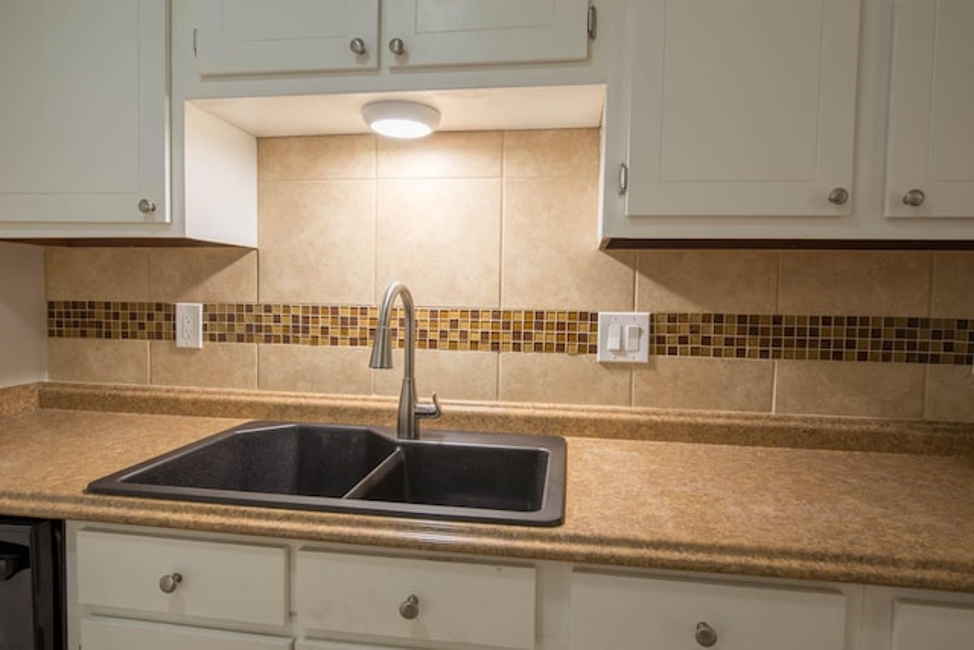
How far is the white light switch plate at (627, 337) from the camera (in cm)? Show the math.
Opposite edges: (597, 337), (650, 337)
Real span ≈ 12.4 cm
Apparent span = 650 − 597 = 53 px
Focal length ≈ 540 px
Distance = focal length × real span / apparent span = 540 × 12.4 / 53 = 126.3 cm
